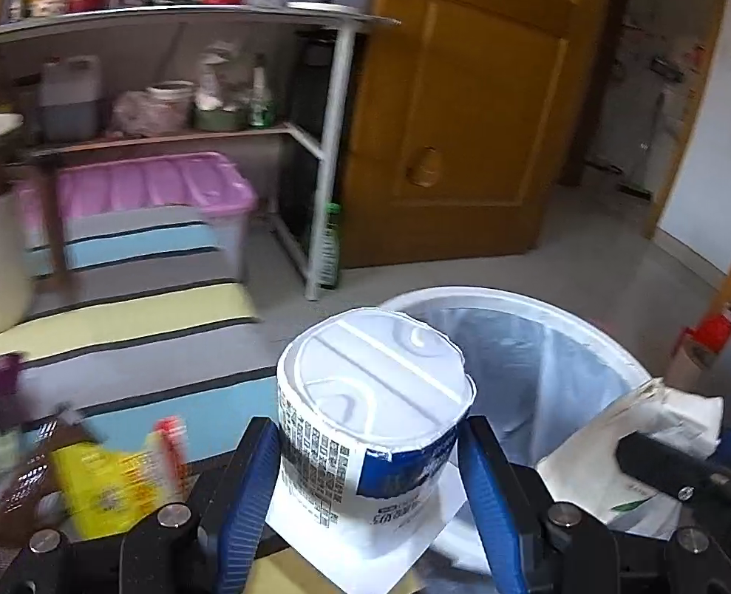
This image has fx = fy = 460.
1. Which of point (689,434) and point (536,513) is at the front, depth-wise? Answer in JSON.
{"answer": "point (536,513)"}
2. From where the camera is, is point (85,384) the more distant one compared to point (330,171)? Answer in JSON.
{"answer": false}
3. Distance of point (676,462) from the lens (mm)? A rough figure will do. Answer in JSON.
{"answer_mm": 131}
